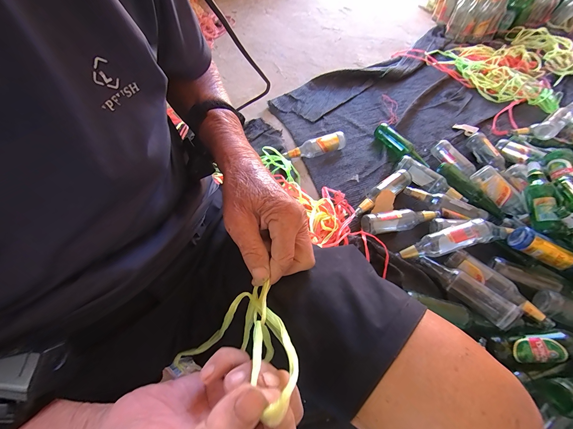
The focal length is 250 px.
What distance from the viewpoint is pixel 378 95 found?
49.36 inches

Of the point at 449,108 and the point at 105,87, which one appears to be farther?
the point at 449,108

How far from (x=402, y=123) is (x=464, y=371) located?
1.18 meters

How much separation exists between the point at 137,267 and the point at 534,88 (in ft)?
5.79

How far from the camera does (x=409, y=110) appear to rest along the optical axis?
3.918ft

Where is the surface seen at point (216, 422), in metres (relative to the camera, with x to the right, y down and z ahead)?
(-0.037, 0.111, 0.135)

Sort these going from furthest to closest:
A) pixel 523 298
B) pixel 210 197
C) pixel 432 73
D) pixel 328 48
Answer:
pixel 328 48
pixel 432 73
pixel 523 298
pixel 210 197

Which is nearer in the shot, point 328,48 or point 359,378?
point 359,378

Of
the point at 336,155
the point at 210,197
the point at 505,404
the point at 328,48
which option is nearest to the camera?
the point at 505,404

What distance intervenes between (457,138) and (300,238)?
1181 mm

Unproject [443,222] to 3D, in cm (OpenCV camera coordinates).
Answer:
(50.0, 2.5, 80.4)

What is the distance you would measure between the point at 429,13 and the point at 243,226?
2301 millimetres

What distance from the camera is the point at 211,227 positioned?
0.34 m

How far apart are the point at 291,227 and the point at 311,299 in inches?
2.90

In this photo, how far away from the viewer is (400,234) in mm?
851

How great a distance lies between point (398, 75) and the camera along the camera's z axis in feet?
4.37

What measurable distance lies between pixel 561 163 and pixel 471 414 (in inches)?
41.55

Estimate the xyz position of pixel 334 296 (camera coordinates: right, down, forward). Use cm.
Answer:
(4.7, 8.0, 24.7)

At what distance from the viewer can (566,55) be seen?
1.36 meters

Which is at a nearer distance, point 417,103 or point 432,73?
point 417,103

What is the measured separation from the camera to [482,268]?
71.6 centimetres

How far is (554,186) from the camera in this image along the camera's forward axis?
0.77 m

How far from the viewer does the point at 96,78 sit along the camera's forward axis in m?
0.18
